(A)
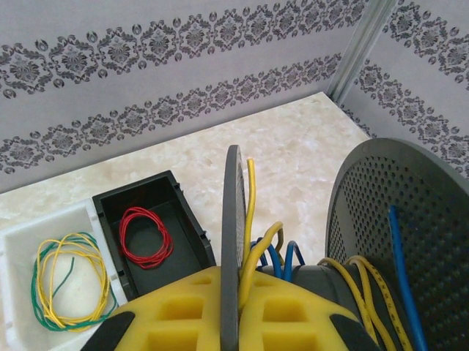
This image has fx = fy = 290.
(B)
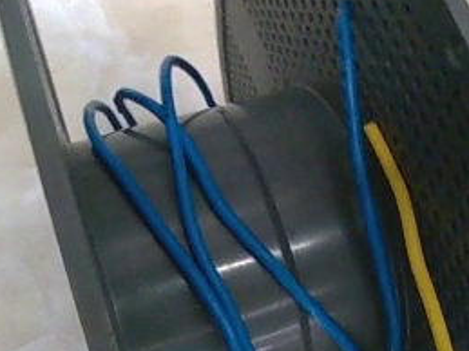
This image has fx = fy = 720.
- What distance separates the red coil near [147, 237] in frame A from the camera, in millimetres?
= 463
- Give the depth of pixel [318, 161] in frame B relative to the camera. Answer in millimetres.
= 147
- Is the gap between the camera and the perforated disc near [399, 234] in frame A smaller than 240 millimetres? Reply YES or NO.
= YES
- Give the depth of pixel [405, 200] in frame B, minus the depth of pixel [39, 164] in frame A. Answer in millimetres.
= -344
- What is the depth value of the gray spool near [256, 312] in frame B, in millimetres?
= 139
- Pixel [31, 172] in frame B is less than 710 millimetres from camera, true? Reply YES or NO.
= YES
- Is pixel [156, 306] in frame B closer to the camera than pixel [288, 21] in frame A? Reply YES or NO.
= YES
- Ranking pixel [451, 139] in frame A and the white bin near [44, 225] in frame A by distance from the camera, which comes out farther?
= pixel [451, 139] in frame A
